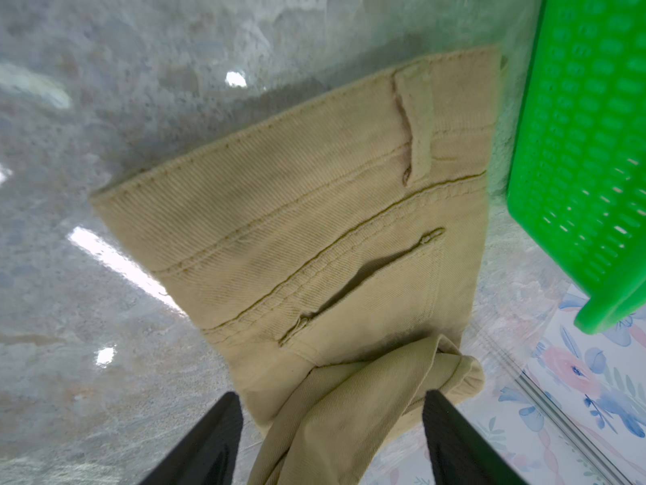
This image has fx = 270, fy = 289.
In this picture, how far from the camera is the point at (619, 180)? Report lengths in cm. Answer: Around 11.7 centimetres.
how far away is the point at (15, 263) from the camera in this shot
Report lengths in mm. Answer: Roughly 105 millimetres from the viewpoint.
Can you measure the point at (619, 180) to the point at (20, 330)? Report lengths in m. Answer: I get 0.269 metres.
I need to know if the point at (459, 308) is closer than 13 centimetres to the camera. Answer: nope
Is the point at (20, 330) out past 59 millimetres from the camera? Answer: yep
